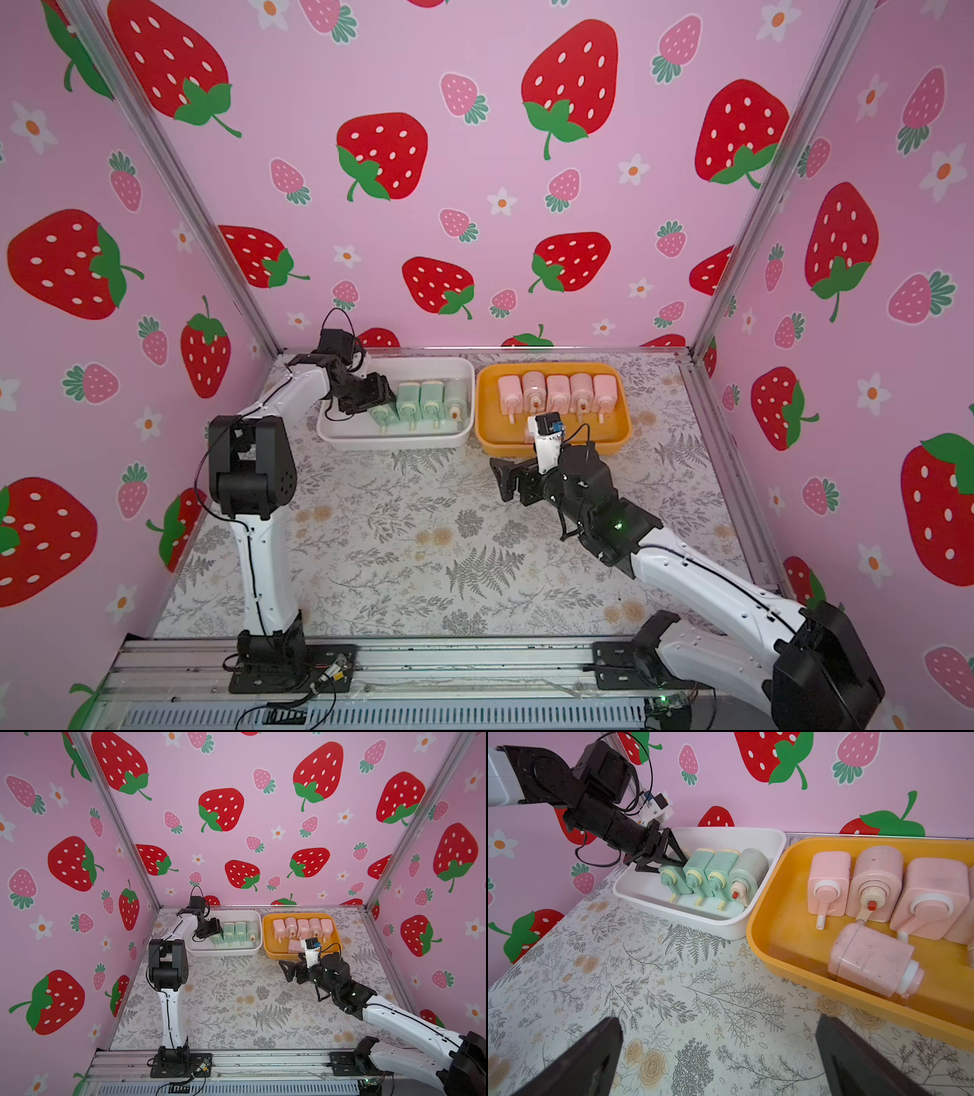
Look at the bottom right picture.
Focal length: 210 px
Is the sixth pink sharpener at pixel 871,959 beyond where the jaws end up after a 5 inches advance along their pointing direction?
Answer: no
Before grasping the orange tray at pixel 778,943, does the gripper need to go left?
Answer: no
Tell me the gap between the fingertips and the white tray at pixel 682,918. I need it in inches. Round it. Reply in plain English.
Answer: I'd put it at 12 inches.
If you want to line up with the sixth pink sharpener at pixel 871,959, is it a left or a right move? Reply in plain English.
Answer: Looks like right.
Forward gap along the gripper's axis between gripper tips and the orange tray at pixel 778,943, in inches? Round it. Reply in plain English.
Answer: 9 inches or so.
